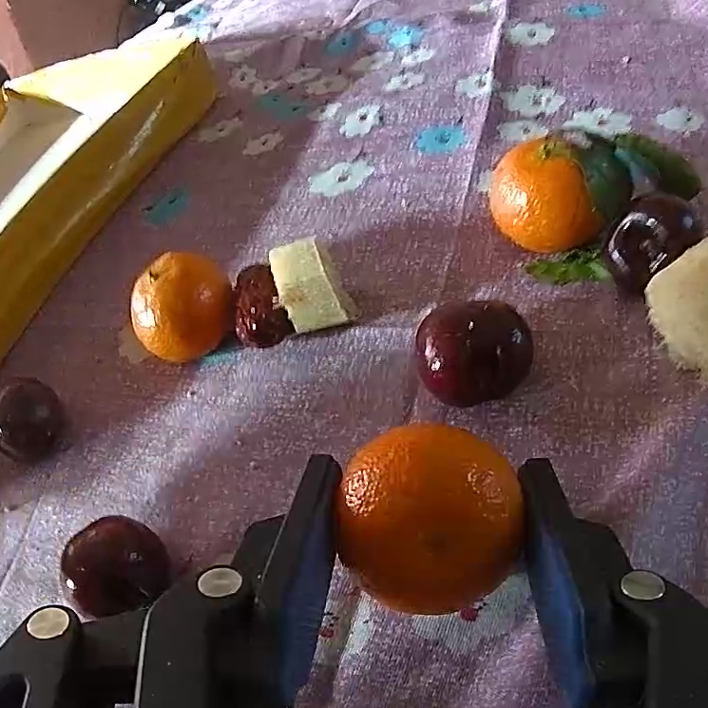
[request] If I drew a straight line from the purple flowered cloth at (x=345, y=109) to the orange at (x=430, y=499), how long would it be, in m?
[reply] 0.21 m
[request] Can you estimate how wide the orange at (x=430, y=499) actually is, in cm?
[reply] 3 cm
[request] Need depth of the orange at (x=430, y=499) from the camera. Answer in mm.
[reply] 98 mm
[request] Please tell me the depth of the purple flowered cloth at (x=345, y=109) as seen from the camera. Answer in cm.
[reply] 26 cm
